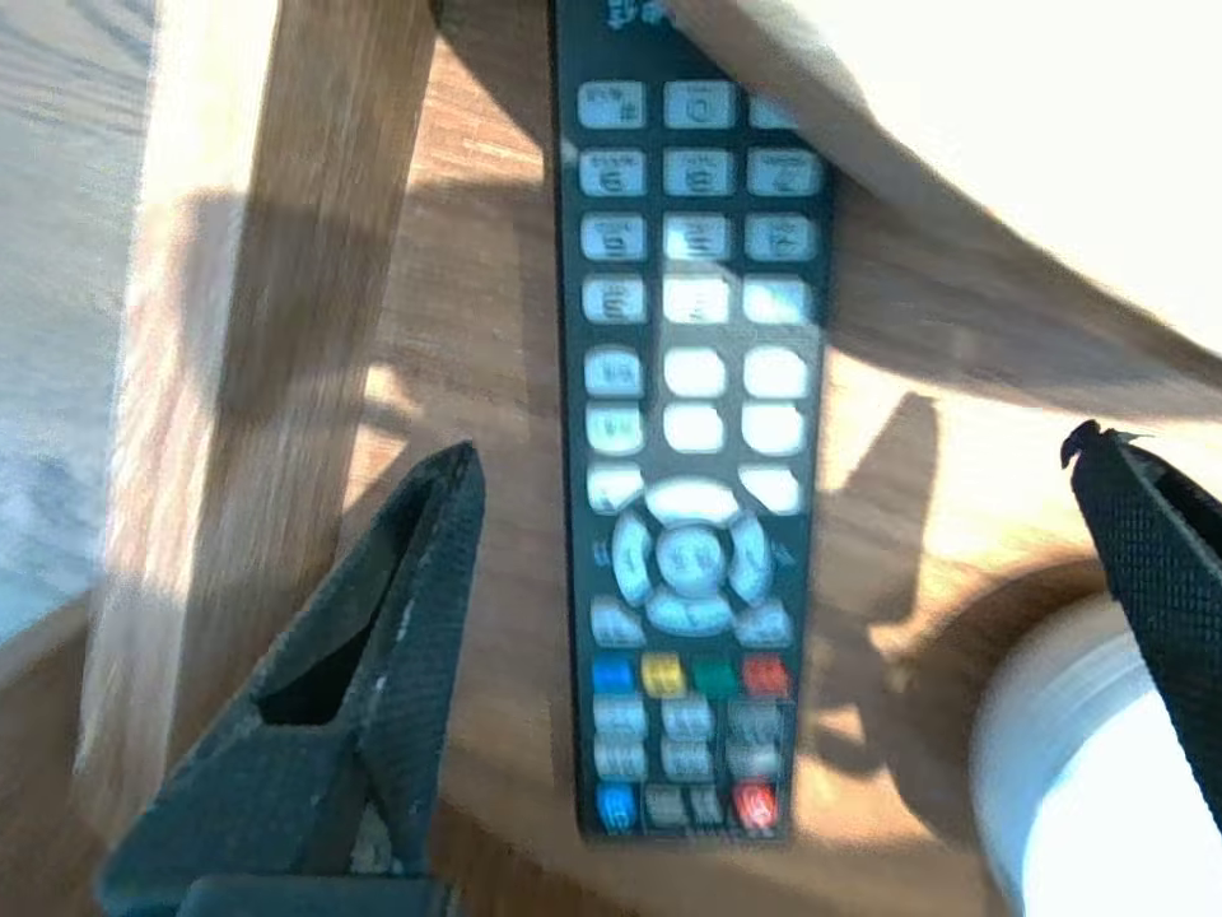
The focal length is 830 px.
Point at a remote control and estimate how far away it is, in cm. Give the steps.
Pixel: (694, 195)
Endpoints: (562, 422), (817, 416)
Size in the image = √((817 − 562)² + (422 − 416)²) = 255 px
Physical size ≈ 4.7 cm
Distance = focal length × physical size / size in the image = 830 × 4.7 / 255 = 15.3 cm
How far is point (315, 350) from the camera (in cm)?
13.4
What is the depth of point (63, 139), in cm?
56.9
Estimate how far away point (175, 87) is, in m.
0.091
